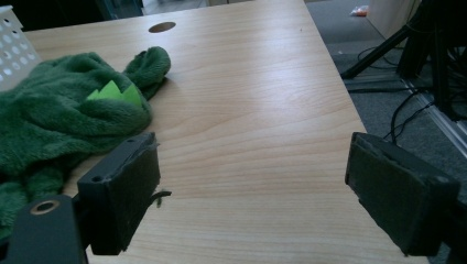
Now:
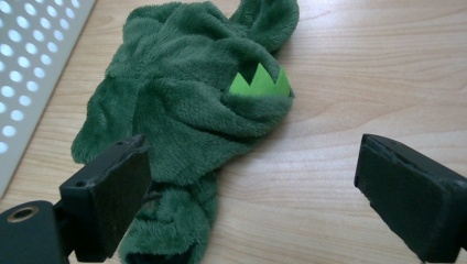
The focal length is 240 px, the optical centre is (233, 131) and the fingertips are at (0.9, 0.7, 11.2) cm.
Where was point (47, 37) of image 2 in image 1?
out of view
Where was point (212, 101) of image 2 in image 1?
[63, 105]
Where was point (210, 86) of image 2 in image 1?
[73, 100]
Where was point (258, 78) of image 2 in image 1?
[106, 88]
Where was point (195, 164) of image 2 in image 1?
[28, 151]
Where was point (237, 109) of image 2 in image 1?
[83, 109]
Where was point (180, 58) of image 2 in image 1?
[53, 83]
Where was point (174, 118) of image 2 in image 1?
[27, 120]
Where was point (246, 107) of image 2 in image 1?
[88, 105]
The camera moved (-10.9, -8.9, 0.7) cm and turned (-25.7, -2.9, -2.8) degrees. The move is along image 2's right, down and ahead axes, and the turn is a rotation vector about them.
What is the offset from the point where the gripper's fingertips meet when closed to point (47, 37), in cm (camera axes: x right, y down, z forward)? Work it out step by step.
Match in image 1: out of view, so can't triangulate
Estimated depth ~ 23.1 cm
Right of the camera = (x - centre x) * depth / focal length = (47 - 233) * 23.1 / 240 = -17.9 cm
Down from the camera = (y - centre y) * depth / focal length = (37 - 131) * 23.1 / 240 = -9.0 cm
Offset = (right, down, depth) - fingertips = (-17.9, -9.0, 23.1) - (0.9, 0.7, 11.2) = (-18.8, -9.7, 11.9) cm
Would closing now pinch that exact spot? no
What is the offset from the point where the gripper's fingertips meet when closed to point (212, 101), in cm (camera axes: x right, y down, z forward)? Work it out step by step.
Match in image 1: (63, 105)
Lens distortion: small
With the camera's turn undone = (63, 105) rotated by (25.7, 2.9, 2.8) degrees = (58, -25)
Parallax in x = 58 - 212 = -154 px
Pixels from centre = 58 - 233 = -175 px
Depth = (focal length * move right - pixels from centre * move ahead) / parallax = (240 * (-10.9) - (-175) * 0.7) / (-154) = (-2616 - (-122.5)) / (-154) = -2493.5 / (-154) = 16.2 cm
Right of the camera = (x - centre x) * depth / focal length = (212 - 233) * 16.2 / 240 = -1.4 cm
Down from the camera = (y - centre y) * depth / focal length = (101 - 131) * 16.2 / 240 = -2.0 cm
Offset = (right, down, depth) - fingertips = (-1.4, -2.0, 16.2) - (0.9, 0.7, 11.2) = (-2.3, -2.7, 5.0) cm
Would closing now pinch that exact spot? no
